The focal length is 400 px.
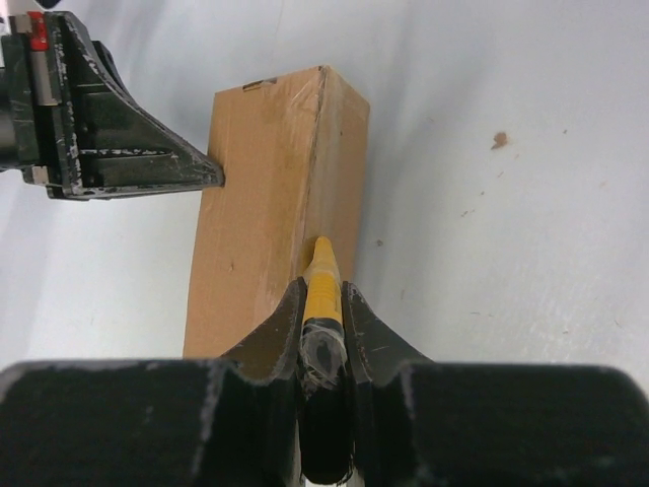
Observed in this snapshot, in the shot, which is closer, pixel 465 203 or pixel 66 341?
pixel 465 203

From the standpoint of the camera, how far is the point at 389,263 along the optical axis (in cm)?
26.0

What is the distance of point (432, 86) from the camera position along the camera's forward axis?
25.8 cm

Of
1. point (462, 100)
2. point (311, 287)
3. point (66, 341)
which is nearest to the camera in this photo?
point (311, 287)

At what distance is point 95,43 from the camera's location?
0.248 meters

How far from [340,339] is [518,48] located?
23.5 centimetres

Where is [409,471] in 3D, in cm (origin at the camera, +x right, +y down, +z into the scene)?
(0.8, 2.3, 4.0)

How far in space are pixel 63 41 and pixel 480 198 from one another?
25.4 cm

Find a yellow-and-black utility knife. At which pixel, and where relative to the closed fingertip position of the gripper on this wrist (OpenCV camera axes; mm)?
[322, 281], offset (-1, -5, -20)

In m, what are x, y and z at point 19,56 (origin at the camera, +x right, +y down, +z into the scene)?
(-0.160, -0.098, 0.203)

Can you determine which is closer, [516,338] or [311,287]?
[311,287]

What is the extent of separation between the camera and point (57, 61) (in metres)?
0.210

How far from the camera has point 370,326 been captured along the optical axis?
3.88 inches

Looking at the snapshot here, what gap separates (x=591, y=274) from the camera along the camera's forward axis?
0.722 feet

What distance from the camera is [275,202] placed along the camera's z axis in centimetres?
22.1

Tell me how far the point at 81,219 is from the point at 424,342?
0.320m

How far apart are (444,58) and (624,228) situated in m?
0.149

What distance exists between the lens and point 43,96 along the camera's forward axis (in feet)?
0.690
